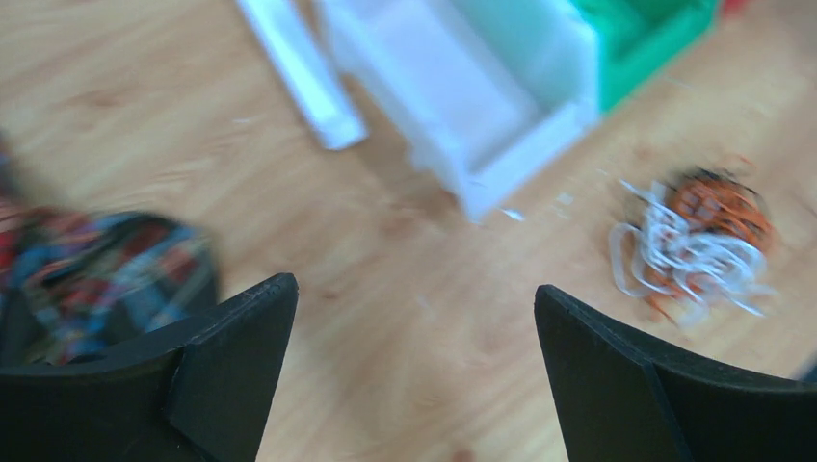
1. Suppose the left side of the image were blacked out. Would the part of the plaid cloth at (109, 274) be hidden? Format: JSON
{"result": "yes"}
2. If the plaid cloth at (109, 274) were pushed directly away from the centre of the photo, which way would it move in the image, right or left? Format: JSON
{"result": "left"}
